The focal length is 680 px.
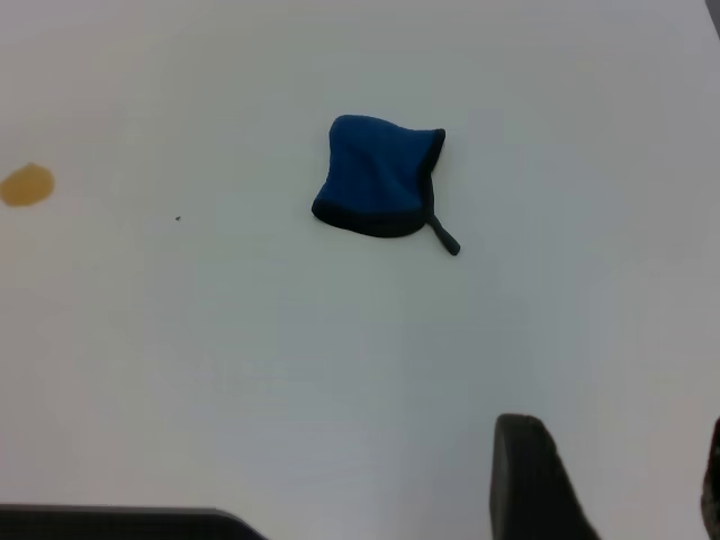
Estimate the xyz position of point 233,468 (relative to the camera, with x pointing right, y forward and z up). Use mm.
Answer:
(-84, 482, -135)

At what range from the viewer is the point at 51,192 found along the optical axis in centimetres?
61.6

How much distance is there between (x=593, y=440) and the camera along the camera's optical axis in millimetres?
490

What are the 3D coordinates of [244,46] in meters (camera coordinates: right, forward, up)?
(-0.114, 0.718, 0.239)

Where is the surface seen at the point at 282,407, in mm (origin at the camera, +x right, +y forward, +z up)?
(-52, 505, -97)

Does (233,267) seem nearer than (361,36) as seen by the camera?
Yes

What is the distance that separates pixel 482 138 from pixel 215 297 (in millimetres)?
289

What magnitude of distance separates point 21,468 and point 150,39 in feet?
1.487

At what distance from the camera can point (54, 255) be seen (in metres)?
0.580

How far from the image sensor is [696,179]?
2.017 feet

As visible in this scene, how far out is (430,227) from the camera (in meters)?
0.591

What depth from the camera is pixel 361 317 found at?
21.42 inches

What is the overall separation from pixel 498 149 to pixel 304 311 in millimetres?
244

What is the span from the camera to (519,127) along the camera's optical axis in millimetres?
652

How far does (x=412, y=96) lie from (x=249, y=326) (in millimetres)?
292

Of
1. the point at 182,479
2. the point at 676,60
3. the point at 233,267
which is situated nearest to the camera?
the point at 182,479

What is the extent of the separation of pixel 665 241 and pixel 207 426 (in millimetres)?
402

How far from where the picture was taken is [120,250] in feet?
1.907

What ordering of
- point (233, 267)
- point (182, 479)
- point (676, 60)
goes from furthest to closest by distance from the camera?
point (676, 60) → point (233, 267) → point (182, 479)

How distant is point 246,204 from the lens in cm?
60.6

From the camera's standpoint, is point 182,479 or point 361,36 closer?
point 182,479

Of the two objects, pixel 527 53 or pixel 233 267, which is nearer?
pixel 233 267

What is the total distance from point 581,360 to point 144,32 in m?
0.551
